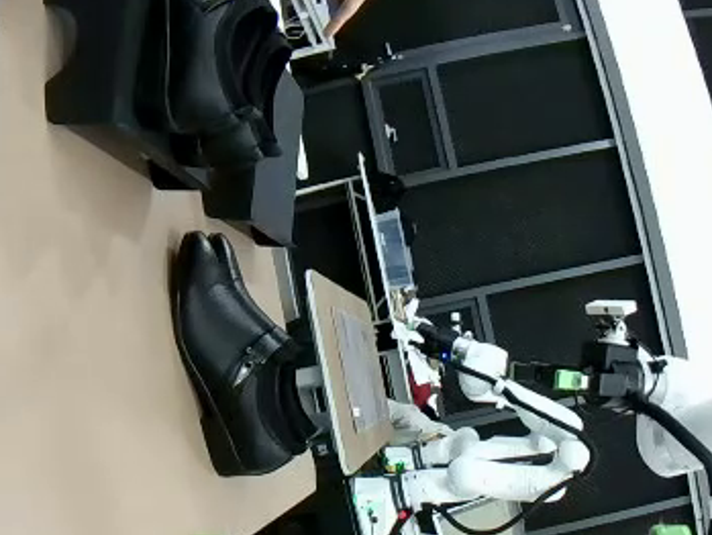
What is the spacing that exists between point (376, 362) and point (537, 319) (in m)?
2.337

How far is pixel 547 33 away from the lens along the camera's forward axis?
533.3 centimetres

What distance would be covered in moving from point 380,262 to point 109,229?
4.606 m

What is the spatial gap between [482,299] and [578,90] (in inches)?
67.87

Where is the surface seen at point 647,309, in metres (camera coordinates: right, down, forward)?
(2.037, 0.271, 4.892)

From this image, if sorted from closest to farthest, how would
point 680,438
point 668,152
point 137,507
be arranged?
point 137,507, point 680,438, point 668,152

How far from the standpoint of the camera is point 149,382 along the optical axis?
0.668 metres

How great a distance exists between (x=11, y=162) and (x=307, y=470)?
77.2cm

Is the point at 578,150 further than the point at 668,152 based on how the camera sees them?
Yes

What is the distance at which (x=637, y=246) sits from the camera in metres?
4.961

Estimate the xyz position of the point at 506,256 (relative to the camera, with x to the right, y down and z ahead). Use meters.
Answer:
(1.068, -0.087, 5.182)

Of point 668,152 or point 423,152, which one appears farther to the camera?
point 423,152

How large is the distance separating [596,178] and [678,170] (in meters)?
0.661

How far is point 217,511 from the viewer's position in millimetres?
742

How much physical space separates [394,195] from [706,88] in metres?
2.401

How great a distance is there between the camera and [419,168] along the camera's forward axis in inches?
214.91

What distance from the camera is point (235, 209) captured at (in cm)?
95.0

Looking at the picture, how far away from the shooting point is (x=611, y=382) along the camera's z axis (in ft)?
3.179

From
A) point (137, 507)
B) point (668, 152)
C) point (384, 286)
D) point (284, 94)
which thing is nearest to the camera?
point (137, 507)

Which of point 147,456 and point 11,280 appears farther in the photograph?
point 147,456

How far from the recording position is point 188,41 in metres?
0.598

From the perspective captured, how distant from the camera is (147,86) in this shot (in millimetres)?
606

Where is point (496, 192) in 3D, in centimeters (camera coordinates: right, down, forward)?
(100.8, -54.8, 527.1)
